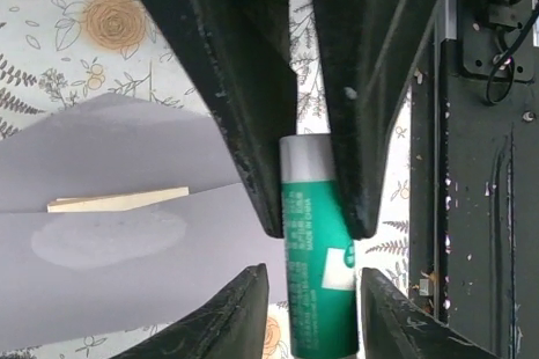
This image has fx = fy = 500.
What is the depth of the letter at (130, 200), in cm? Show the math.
Real span: about 9.5 cm
Edges: (47, 209), (188, 195)
Span in the image = sqrt((188 - 47)^2 + (209 - 195)^2) = 142 px
Depth = focal length * real span / span in the image = 500 * 9.5 / 142 = 33.5 cm
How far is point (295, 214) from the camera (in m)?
0.131
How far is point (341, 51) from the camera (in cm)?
10.4
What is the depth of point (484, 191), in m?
0.419
